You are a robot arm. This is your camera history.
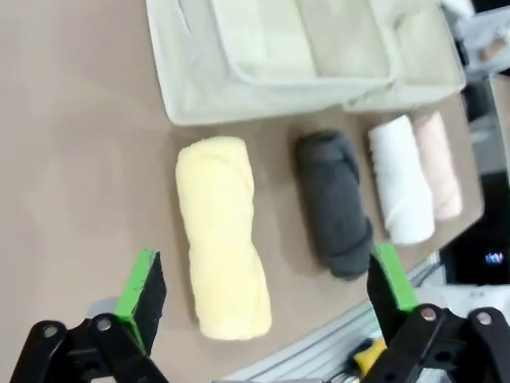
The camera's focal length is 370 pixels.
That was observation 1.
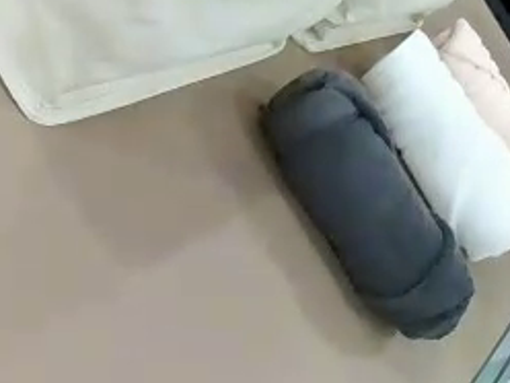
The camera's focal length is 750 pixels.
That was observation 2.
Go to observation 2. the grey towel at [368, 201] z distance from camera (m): 0.510
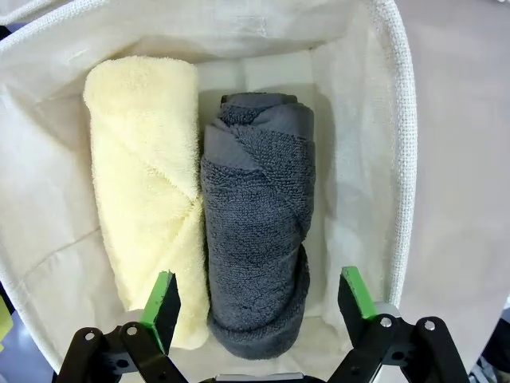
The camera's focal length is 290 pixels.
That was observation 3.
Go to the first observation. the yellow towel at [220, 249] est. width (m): 0.064
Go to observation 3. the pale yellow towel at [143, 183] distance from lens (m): 0.169
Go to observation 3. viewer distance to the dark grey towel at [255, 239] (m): 0.171
